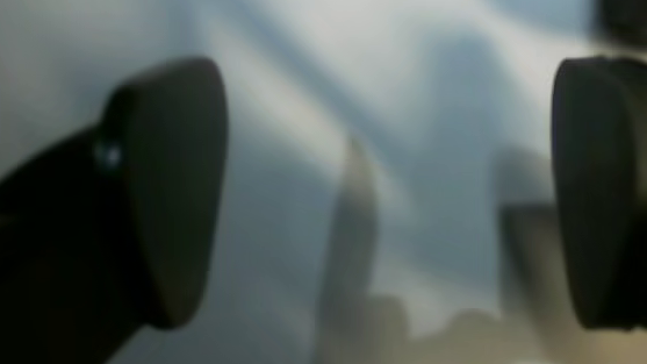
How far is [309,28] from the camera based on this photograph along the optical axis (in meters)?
0.190

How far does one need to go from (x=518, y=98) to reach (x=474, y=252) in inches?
1.70

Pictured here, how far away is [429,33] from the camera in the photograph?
16.1cm

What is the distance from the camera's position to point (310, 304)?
212mm

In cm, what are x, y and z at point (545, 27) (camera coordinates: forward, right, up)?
(13.9, 5.1, 3.6)

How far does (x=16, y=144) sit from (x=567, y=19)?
0.958ft

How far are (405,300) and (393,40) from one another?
0.075 metres

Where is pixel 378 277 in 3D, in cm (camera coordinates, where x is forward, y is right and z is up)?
(19.0, 1.7, -2.8)

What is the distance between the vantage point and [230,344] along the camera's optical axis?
246mm

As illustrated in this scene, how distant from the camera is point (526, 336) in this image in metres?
0.159

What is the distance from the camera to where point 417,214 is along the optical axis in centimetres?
17.6

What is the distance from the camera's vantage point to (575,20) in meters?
0.134

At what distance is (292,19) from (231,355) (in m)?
0.129

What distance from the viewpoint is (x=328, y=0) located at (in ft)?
0.600

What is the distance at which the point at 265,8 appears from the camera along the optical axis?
20.1 centimetres

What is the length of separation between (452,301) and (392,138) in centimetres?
4.8

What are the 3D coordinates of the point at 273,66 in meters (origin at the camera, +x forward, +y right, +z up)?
(0.204, -0.015, 0.037)

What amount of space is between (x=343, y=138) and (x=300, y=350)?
77 millimetres
